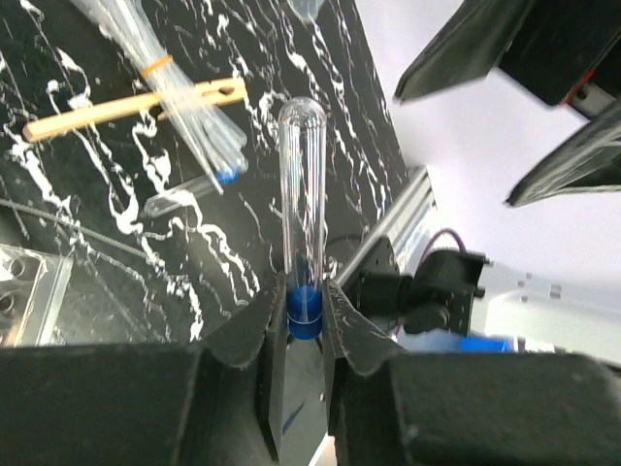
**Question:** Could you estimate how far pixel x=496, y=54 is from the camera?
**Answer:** 189 millimetres

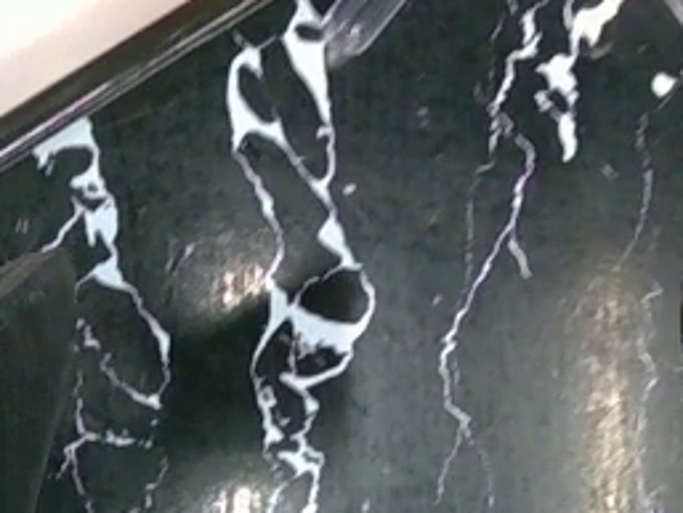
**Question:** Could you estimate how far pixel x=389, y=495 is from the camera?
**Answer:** 243 millimetres

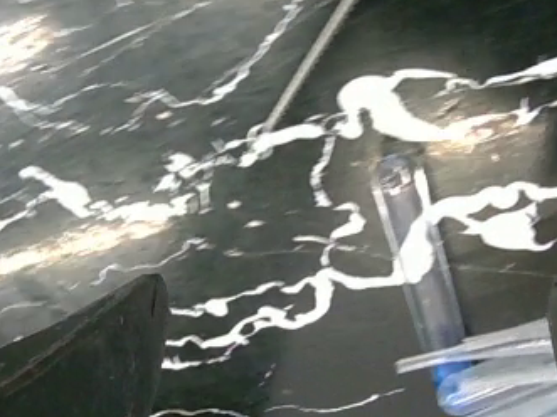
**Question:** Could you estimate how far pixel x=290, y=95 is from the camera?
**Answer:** 166 millimetres

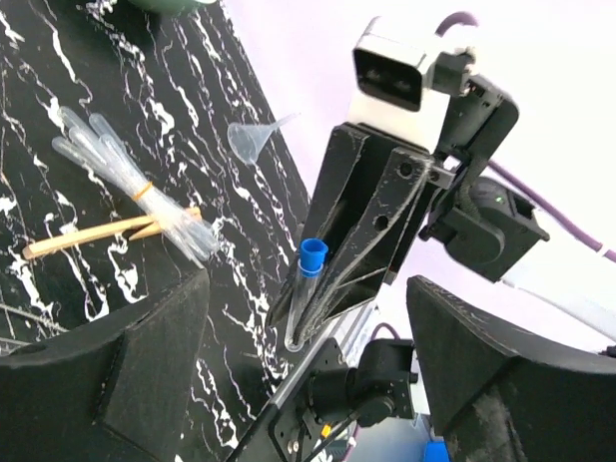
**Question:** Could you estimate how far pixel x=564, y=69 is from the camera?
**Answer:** 548 millimetres

